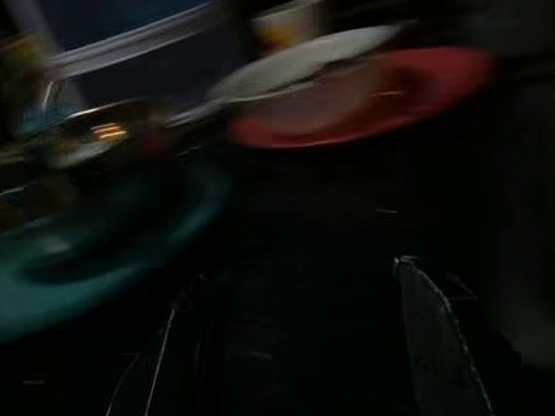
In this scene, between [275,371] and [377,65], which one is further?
[377,65]

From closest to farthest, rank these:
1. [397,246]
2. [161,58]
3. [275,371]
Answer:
[275,371] < [397,246] < [161,58]

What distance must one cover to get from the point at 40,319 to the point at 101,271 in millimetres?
45

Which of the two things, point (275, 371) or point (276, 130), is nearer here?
point (275, 371)

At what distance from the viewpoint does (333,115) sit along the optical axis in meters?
0.400

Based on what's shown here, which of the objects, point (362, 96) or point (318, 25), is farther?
point (318, 25)

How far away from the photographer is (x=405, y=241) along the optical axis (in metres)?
0.259

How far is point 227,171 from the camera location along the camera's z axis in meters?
0.416

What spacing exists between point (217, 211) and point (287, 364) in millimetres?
161

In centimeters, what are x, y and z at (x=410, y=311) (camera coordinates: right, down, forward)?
(2.6, 2.0, 10.4)

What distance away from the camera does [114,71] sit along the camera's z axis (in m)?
0.533

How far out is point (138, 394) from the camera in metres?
0.071

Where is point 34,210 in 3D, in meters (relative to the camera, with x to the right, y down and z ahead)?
(-0.136, 0.001, 0.289)

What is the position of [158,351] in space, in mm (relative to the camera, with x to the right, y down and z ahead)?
(-18, 21, 78)

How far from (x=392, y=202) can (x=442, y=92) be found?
0.444ft

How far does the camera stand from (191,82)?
560 mm

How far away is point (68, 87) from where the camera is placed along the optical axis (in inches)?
21.84

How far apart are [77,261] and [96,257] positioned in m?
0.012

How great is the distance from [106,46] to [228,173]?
21.8 cm

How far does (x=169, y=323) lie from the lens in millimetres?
84

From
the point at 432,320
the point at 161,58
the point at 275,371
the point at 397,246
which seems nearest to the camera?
the point at 432,320

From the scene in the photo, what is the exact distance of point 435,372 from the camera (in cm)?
8.7

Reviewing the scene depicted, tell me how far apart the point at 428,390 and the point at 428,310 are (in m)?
0.013
